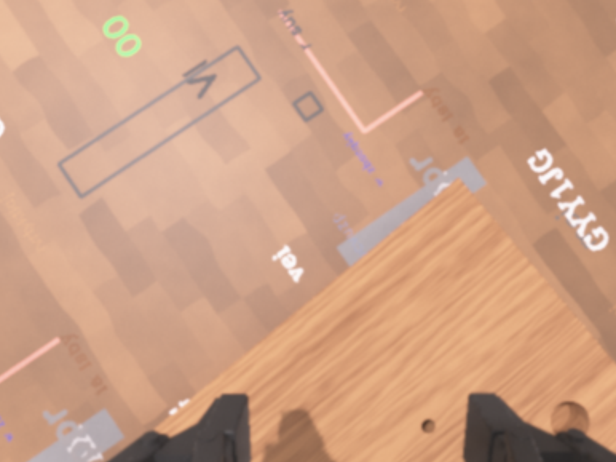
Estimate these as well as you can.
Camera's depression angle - 81 degrees
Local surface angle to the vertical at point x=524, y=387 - 90 degrees
